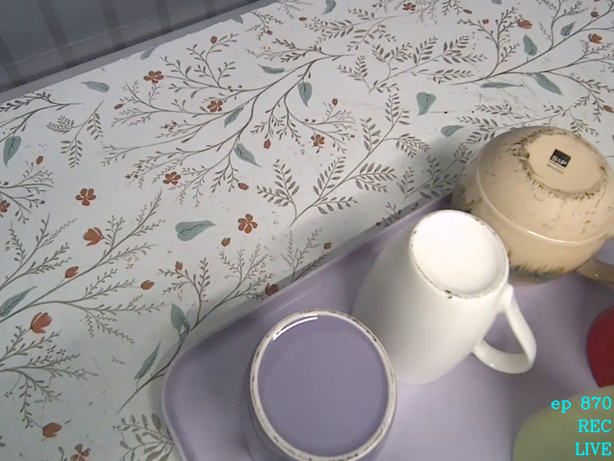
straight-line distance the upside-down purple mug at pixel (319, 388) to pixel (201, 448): 110mm
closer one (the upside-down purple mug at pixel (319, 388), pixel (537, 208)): The upside-down purple mug at pixel (319, 388)
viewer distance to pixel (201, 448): 284mm
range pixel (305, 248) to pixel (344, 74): 200mm
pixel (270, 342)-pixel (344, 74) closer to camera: Pixel (270, 342)
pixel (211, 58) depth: 473mm
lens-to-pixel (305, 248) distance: 368mm
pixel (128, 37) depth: 501mm
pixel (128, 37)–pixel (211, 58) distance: 111mm
